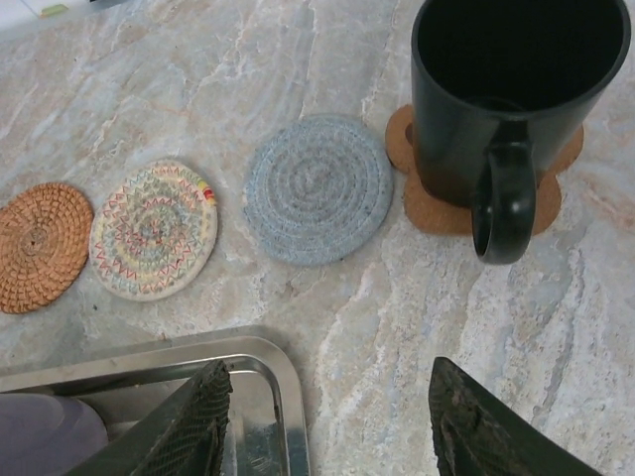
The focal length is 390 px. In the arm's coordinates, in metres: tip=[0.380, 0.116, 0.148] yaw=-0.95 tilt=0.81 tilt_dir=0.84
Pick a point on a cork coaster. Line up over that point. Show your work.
Cork coaster: at (437, 210)
Where the gripper would land: (383, 375)
Error right in the picture ~ 0.039 m
Error up in the picture ~ 0.095 m
Picture right, in the arm's axes = (cos(yaw), sin(yaw)) = (cos(-0.95), sin(-0.95)) = (0.582, -0.813)
Picture up, in the arm's axes = (-sin(yaw), cos(yaw)) = (0.813, 0.582)
Move = error right * picture right + error up * picture up = 0.039 * (0.582, -0.813) + 0.095 * (0.813, 0.582) = (0.100, 0.024) m
Target = tip + move = (0.380, 0.116) + (0.100, 0.024) = (0.480, 0.140) m
Length of the move = sqrt(0.100**2 + 0.024**2) = 0.103 m
Lined up already (within 0.02 m)? 0.103 >= 0.02, so no
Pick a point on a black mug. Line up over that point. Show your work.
Black mug: at (516, 99)
Where the gripper would land: (383, 375)
Error right in the picture ~ 0.092 m
Error up in the picture ~ 0.158 m
Picture right, in the arm's axes = (cos(yaw), sin(yaw)) = (cos(-0.95), sin(-0.95)) = (0.582, -0.813)
Picture up, in the arm's axes = (-sin(yaw), cos(yaw)) = (0.813, 0.582)
Move = error right * picture right + error up * picture up = 0.092 * (0.582, -0.813) + 0.158 * (0.813, 0.582) = (0.182, 0.017) m
Target = tip + move = (0.380, 0.116) + (0.182, 0.017) = (0.562, 0.133) m
Length of the move = sqrt(0.182**2 + 0.017**2) = 0.183 m
Lined up already (within 0.02 m)? 0.183 >= 0.02, so no
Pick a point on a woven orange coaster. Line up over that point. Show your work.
Woven orange coaster: at (40, 246)
Where the gripper would land: (383, 375)
Error right in the picture ~ -0.260 m
Error up in the picture ~ 0.095 m
Picture right, in the arm's axes = (cos(yaw), sin(yaw)) = (cos(-0.95), sin(-0.95)) = (0.582, -0.813)
Picture up, in the arm's axes = (-sin(yaw), cos(yaw)) = (0.813, 0.582)
Move = error right * picture right + error up * picture up = -0.260 * (0.582, -0.813) + 0.095 * (0.813, 0.582) = (-0.074, 0.267) m
Target = tip + move = (0.380, 0.116) + (-0.074, 0.267) = (0.306, 0.383) m
Length of the move = sqrt((-0.074)**2 + 0.267**2) = 0.277 m
Lined up already (within 0.02 m)? 0.277 >= 0.02, so no
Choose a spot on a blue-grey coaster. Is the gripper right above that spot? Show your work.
Blue-grey coaster: at (317, 188)
Where the gripper would land: (383, 375)
Error right in the picture ~ -0.036 m
Error up in the picture ~ 0.118 m
Picture right, in the arm's axes = (cos(yaw), sin(yaw)) = (cos(-0.95), sin(-0.95)) = (0.582, -0.813)
Picture up, in the arm's axes = (-sin(yaw), cos(yaw)) = (0.813, 0.582)
Move = error right * picture right + error up * picture up = -0.036 * (0.582, -0.813) + 0.118 * (0.813, 0.582) = (0.075, 0.098) m
Target = tip + move = (0.380, 0.116) + (0.075, 0.098) = (0.455, 0.214) m
Length of the move = sqrt(0.075**2 + 0.098**2) = 0.123 m
Lined up (within 0.02 m)? 0.123 >= 0.02, so no
